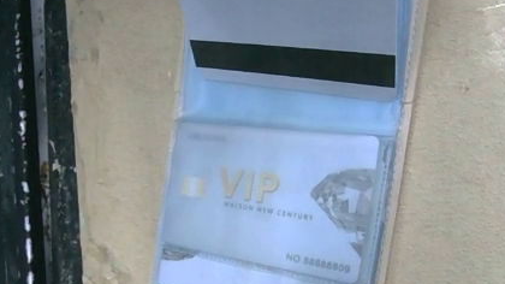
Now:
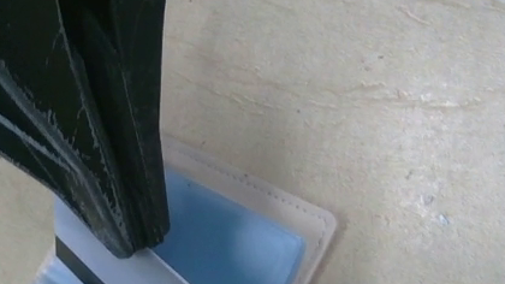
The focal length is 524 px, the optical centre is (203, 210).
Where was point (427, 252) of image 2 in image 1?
out of view
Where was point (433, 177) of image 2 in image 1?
out of view
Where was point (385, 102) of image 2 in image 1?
out of view
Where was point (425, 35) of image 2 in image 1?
out of view
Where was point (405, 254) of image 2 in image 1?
out of view
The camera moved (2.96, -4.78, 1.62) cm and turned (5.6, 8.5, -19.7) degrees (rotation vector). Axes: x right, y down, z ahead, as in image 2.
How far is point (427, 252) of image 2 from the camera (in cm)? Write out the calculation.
Same point in image 1: out of view, so can't triangulate
Depth ≈ 17.5 cm
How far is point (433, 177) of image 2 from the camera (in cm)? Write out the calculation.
Same point in image 1: out of view, so can't triangulate
Depth ≈ 17.9 cm
